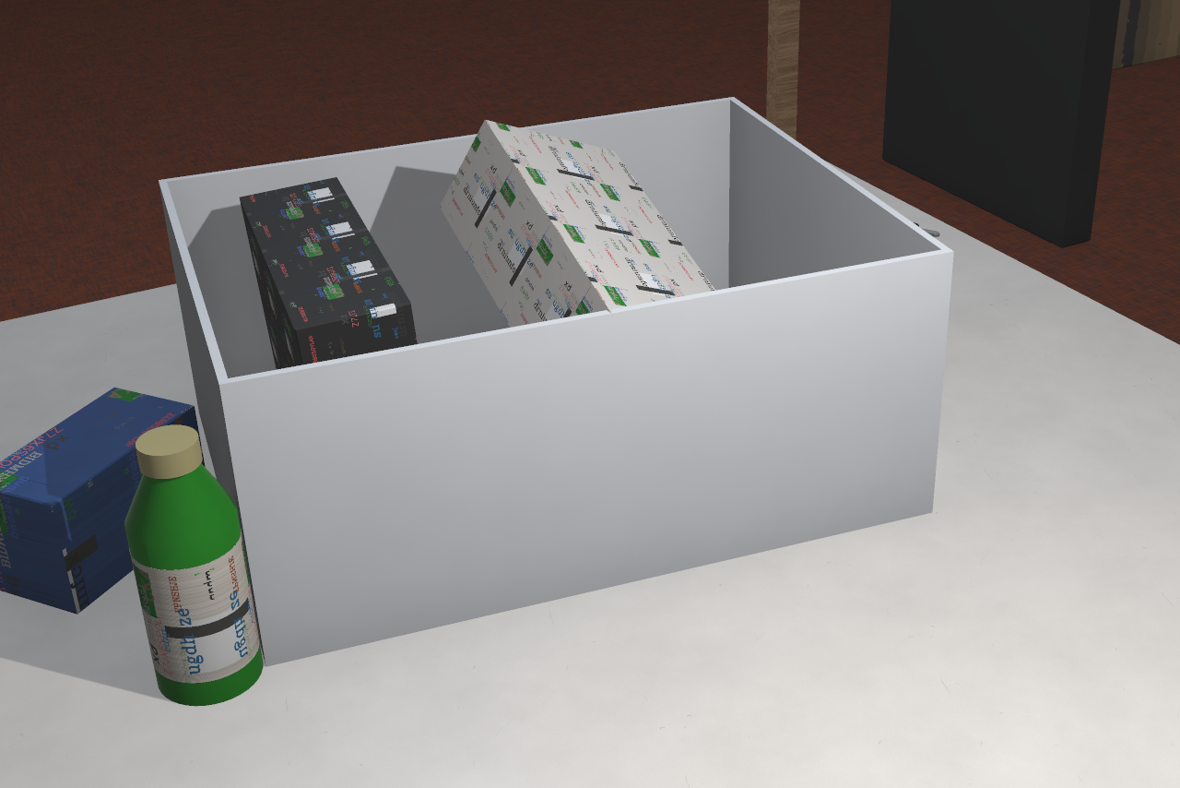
(1) Estimate the distance from the camera to the box at (x=77, y=499).
Solution: Roughly 34.1 in
(2) The box at (x=77, y=499) and the bottle at (x=191, y=573): distance?
Solution: Roughly 5.2 in
(3) Distance from point (x=891, y=777) to point (x=650, y=495)?
Solution: Roughly 8.2 in
(4) Please estimate how far point (x=436, y=487) lies from point (x=339, y=519).
Solution: Roughly 2.1 in
(5) Depth reading at the bottle at (x=191, y=573)?
Solution: Roughly 30.4 in
(6) Straight-line distance, point (x=166, y=284) to point (x=348, y=436)?
Solution: Roughly 91.5 in
(7) Report the depth value at point (x=348, y=436).
Solution: Roughly 31.1 in
